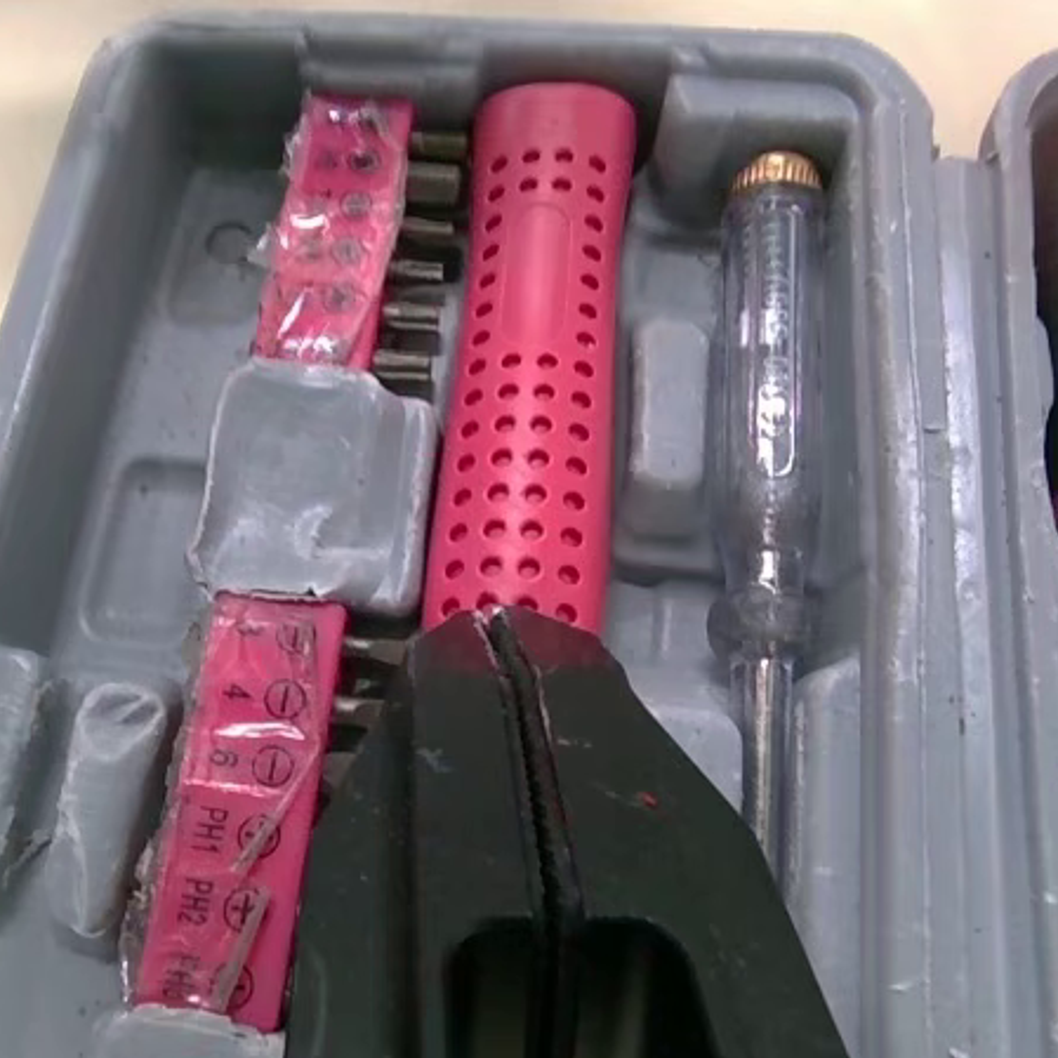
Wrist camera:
> Before I do anything, I need to know how wide the pink perforated handle is. I need it in cm.
1.9 cm
> Say the depth of the pink perforated handle.
A. 4.0 cm
B. 10.9 cm
C. 6.6 cm
B
